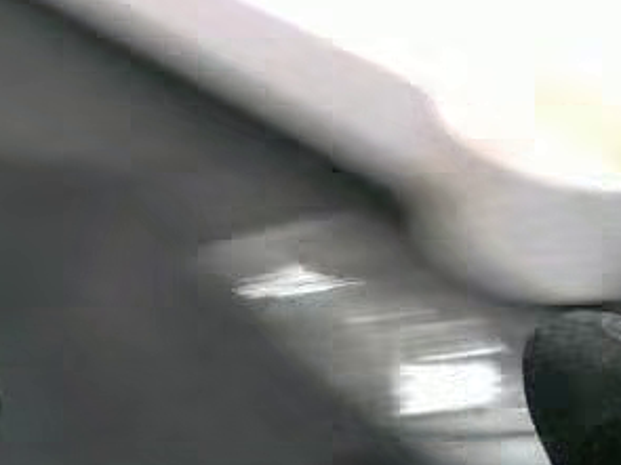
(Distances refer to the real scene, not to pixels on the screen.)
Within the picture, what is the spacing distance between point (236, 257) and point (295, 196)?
30mm

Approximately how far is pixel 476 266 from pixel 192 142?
0.086 m

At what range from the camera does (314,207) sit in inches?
9.11

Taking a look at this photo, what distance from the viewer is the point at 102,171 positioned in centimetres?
22.7

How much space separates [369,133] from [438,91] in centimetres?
2.2

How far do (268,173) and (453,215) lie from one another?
0.052 metres

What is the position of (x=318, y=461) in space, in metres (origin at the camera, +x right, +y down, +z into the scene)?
(0.001, 0.045, 0.167)

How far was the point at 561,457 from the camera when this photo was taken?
0.306 ft

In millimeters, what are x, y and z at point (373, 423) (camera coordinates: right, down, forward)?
(13, 39, 176)

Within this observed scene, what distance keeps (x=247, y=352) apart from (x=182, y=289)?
0.024 meters

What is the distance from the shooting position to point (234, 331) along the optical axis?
7.56 inches

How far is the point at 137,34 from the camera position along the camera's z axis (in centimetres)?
27.1

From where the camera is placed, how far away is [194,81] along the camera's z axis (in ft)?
0.878

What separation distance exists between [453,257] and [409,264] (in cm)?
1.1

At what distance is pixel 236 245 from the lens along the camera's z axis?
215 mm

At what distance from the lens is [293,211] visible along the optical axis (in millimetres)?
229

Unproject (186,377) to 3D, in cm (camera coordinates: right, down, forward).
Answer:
(-2.6, 3.1, 17.9)

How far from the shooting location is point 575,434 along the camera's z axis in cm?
9.0
